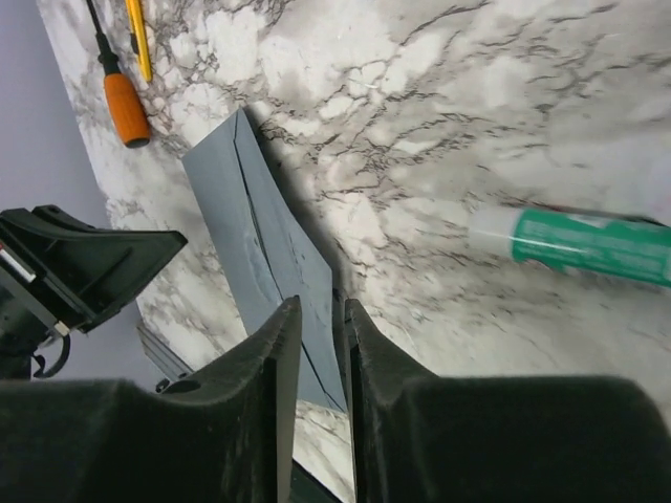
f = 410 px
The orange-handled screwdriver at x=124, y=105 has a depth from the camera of 0.367 meters.
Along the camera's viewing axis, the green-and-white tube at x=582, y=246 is 0.121 meters out.
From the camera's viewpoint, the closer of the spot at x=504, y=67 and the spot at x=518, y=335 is the spot at x=504, y=67.
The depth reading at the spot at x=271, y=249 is 0.292 meters.
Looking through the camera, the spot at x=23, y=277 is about 0.284 meters away.
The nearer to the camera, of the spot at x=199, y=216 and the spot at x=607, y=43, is the spot at x=607, y=43.
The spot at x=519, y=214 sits 0.137 meters from the camera.
